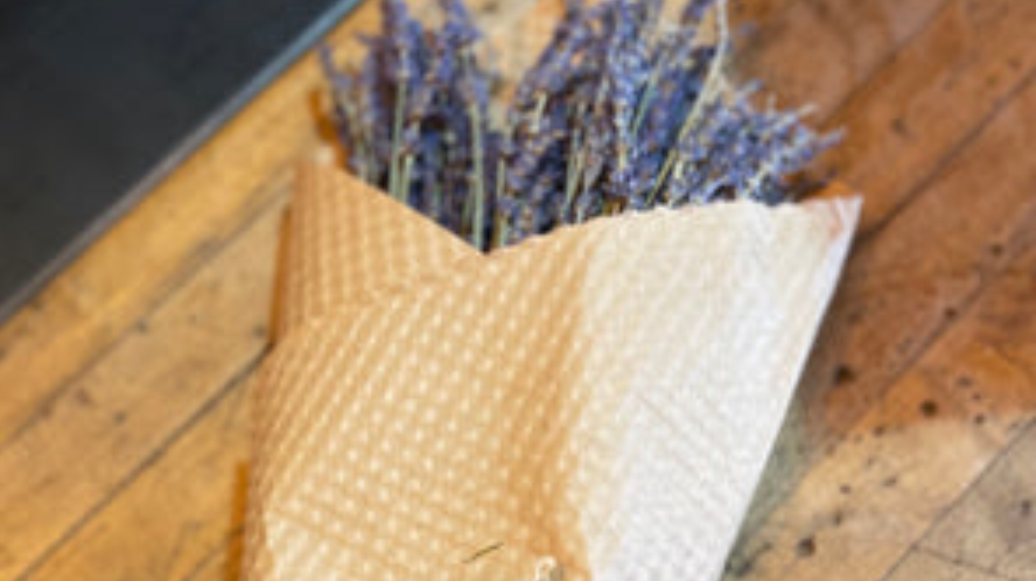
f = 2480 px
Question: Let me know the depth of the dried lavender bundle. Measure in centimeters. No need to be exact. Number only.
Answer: 64

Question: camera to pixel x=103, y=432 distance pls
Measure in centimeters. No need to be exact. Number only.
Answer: 66

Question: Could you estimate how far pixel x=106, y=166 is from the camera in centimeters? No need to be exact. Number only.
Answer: 69

